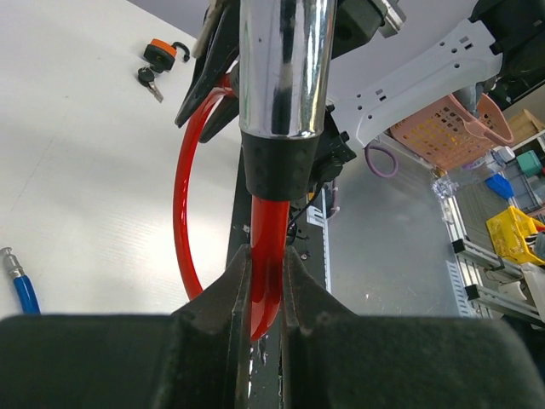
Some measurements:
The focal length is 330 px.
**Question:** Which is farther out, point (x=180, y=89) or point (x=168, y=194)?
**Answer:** point (x=180, y=89)

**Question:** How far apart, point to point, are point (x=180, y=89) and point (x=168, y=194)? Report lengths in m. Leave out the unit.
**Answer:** 0.21

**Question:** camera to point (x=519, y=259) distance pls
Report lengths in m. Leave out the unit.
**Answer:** 2.76

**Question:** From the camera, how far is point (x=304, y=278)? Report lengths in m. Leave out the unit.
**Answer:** 0.10

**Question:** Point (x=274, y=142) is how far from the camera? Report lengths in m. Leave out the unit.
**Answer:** 0.09

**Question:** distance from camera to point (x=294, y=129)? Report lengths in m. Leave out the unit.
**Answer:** 0.09

